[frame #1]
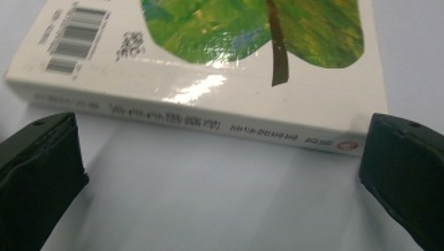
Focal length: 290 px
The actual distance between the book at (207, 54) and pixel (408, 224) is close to seventy-nine millimetres.
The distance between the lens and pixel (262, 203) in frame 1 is one hundred millimetres.
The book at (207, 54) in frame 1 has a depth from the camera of one hundred seven millimetres.
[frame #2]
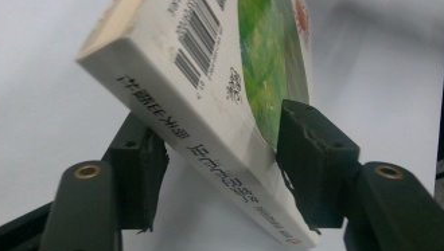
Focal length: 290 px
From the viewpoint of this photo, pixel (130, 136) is eighty millimetres away.
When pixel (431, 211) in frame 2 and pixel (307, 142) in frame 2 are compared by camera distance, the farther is pixel (307, 142) in frame 2.
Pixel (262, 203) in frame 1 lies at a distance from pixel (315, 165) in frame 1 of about twenty-five millimetres.
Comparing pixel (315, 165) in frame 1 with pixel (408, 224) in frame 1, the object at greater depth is pixel (315, 165) in frame 1.
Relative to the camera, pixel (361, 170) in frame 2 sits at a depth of seventy-five millimetres.
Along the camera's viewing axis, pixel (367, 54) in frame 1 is one hundred eleven millimetres out.
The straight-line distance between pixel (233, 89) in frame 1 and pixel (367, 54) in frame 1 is fifty-two millimetres.
